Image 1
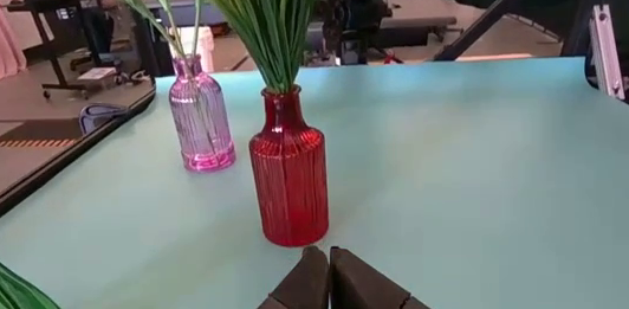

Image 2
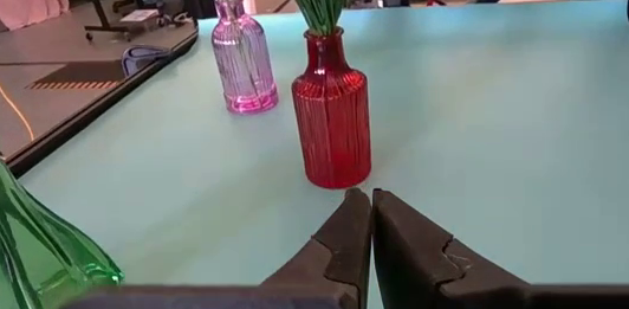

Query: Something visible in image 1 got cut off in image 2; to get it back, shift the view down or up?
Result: up
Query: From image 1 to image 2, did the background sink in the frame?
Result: no
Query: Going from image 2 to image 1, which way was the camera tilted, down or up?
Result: up
